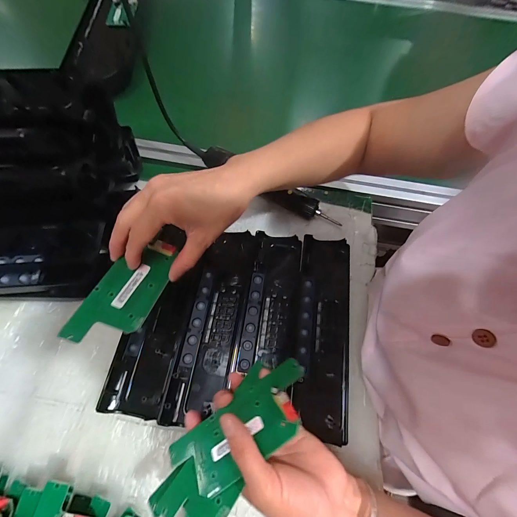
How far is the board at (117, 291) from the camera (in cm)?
25.4
